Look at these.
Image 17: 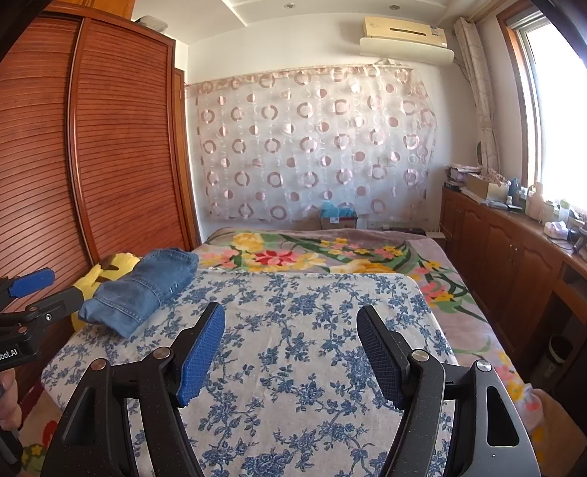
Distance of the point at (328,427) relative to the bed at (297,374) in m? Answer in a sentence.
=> I'd say 0.090 metres.
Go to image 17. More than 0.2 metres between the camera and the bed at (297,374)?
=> Yes.
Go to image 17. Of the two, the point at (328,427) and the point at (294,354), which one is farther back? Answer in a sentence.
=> The point at (294,354) is farther.
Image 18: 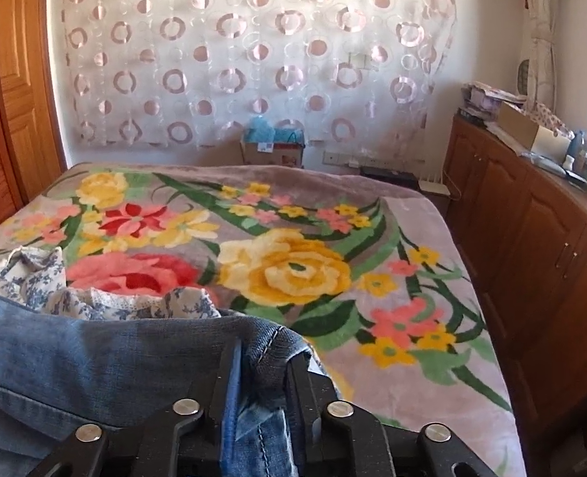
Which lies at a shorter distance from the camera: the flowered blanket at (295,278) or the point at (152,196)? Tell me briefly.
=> Should be the flowered blanket at (295,278).
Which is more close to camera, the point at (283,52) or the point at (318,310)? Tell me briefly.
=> the point at (318,310)
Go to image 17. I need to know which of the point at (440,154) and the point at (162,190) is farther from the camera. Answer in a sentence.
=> The point at (440,154) is more distant.
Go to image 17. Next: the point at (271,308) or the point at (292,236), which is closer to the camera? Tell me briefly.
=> Looks like the point at (271,308).
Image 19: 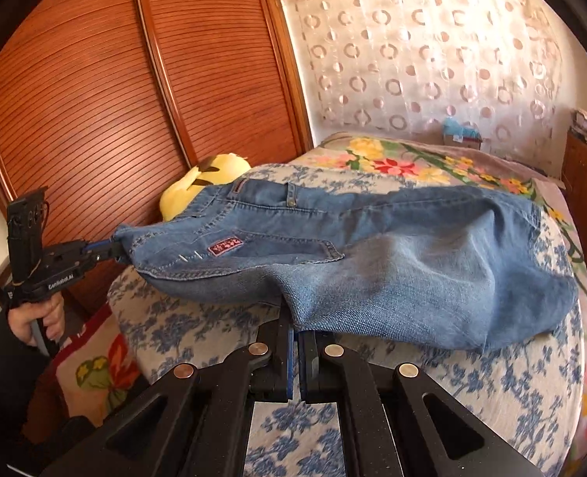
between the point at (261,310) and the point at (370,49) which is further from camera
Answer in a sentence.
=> The point at (370,49) is farther.
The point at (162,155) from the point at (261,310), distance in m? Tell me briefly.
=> About 0.828 metres.
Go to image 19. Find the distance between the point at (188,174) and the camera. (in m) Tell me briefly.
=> Roughly 0.776 metres from the viewpoint.
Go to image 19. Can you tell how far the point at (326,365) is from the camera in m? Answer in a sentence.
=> The point at (326,365) sits about 0.077 metres away.
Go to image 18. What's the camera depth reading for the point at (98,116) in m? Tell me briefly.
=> Depth: 1.655 metres.
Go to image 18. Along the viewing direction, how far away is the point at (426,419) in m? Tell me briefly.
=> Maybe 0.437 metres.
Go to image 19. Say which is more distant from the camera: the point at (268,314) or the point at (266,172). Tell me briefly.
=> Farther: the point at (266,172)
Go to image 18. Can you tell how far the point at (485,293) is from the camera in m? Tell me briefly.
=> Looks like 1.302 metres.
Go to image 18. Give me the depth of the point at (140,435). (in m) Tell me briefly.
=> About 0.062 metres from the camera.
